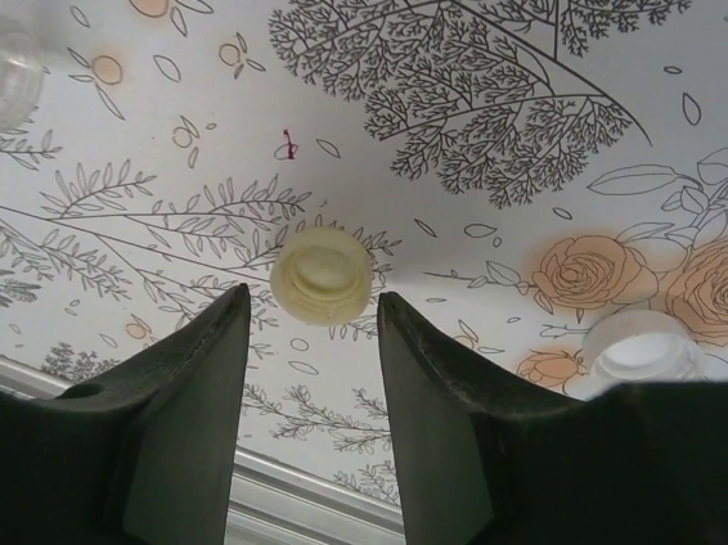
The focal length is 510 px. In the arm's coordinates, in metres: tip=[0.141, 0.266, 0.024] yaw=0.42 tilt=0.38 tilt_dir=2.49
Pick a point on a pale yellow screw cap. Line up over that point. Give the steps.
Pale yellow screw cap: pixel (319, 270)
Where the gripper would land: (315, 292)
Offset right in the picture: about 0.002 m
Offset up in the picture: about 0.006 m
Picture right, in the arm's axes = (cos(yaw), sin(yaw)) = (cos(0.42), sin(0.42)) = (0.913, 0.408)
Picture up, in the arm's axes = (-sin(yaw), cos(yaw)) = (-0.408, 0.913)
Move = offset right * picture right + offset up * picture up = 0.002 * (0.913, 0.408) + 0.006 * (-0.408, 0.913) = (-0.001, 0.006) m
Goal = tip + move = (0.141, 0.266) + (-0.001, 0.006) = (0.140, 0.272) m
Distance to move = sqrt((-0.001)^2 + 0.006^2) = 0.006 m
Lined up already (within 0.02 m)? 0.006 < 0.02, so yes
